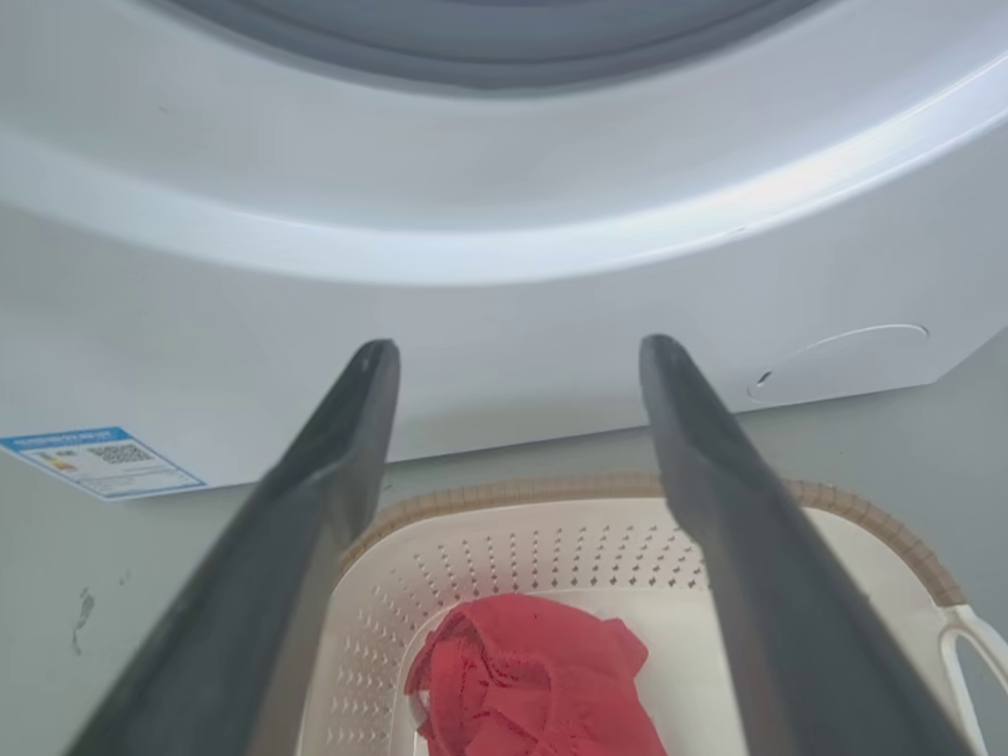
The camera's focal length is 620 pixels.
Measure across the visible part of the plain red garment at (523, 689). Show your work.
Real span ≈ 13.3 cm
Endpoints: (406, 689), (634, 689)
Apparent span = 634 - 406 = 228 px
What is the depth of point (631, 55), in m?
0.207
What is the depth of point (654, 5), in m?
0.196
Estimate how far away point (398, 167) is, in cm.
23.6
